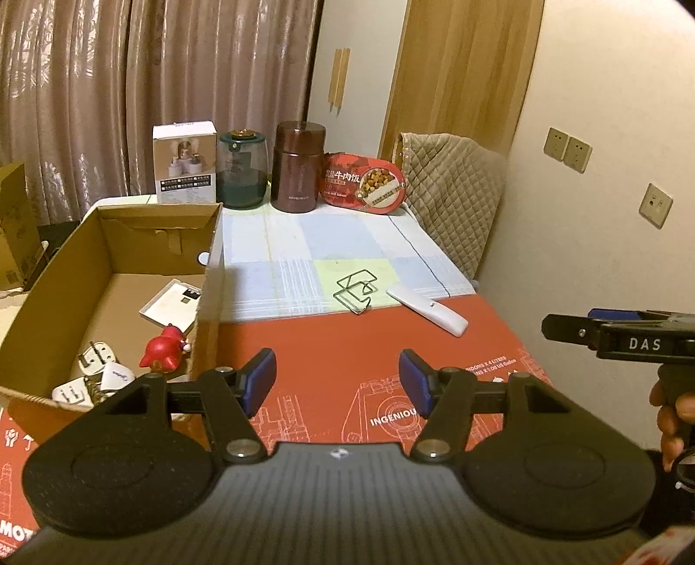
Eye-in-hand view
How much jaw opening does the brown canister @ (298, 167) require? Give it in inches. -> 4.3
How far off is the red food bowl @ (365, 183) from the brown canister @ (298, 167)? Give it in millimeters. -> 169
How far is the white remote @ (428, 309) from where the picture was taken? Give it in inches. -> 19.7
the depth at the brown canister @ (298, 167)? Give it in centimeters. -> 66.4
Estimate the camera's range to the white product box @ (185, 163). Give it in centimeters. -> 57.2
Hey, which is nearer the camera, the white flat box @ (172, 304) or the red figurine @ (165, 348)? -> red figurine
